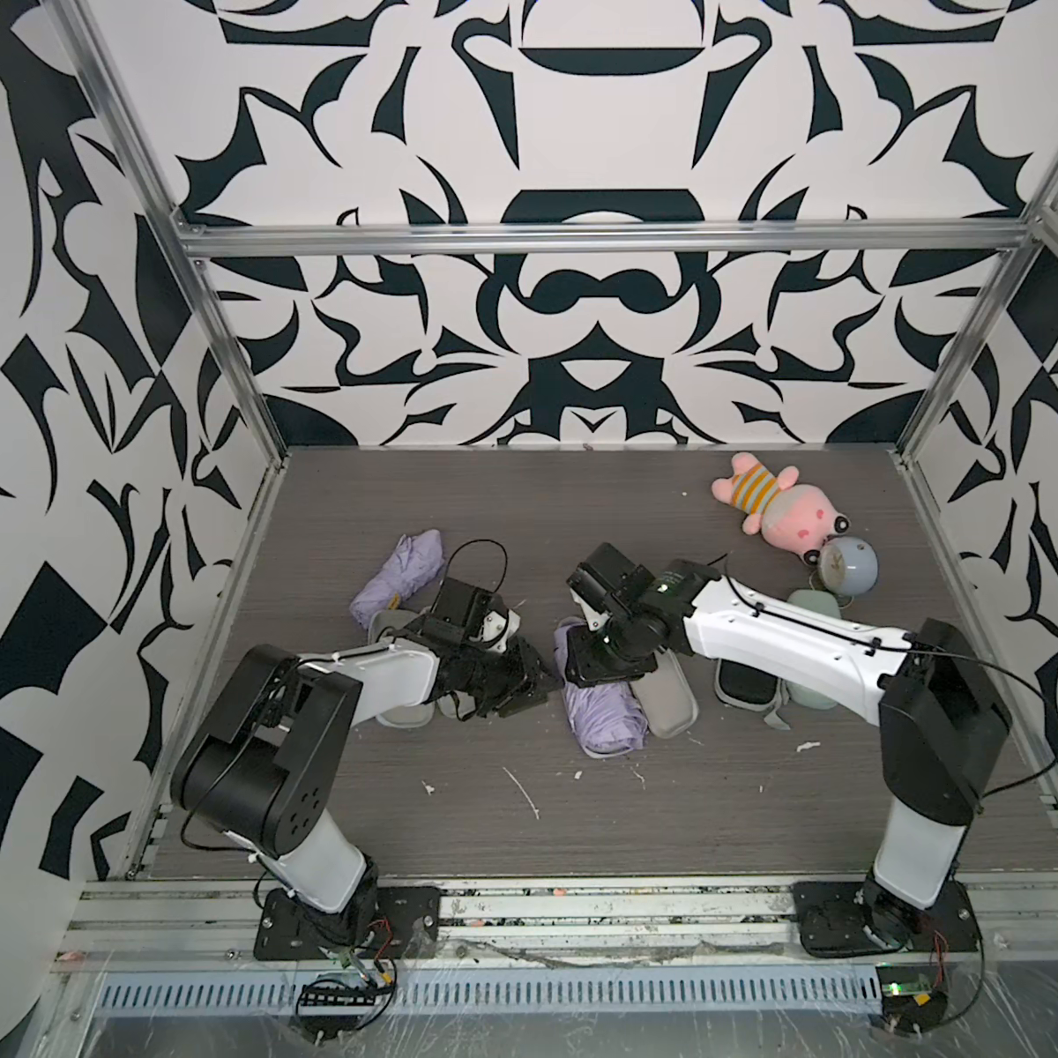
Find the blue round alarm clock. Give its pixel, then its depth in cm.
(848, 567), 97.4 cm
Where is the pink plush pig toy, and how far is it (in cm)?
(795, 517), 104.9 cm
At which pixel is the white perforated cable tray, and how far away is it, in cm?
(694, 993), 71.4 cm
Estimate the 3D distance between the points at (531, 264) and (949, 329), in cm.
68.2
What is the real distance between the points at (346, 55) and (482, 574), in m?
0.636
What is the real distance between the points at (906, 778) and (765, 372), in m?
0.805
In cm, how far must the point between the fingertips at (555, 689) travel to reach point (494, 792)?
14.9
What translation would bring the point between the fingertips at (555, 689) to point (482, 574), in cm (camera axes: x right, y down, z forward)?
-9.3, -16.0, -4.9
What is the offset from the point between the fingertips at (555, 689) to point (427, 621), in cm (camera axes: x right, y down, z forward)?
-14.6, -11.4, -13.6
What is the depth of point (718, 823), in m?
0.823
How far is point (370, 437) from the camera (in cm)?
125.1
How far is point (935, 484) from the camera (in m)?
1.217
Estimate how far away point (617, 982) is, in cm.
72.2
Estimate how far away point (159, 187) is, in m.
0.886
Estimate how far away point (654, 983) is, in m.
0.718
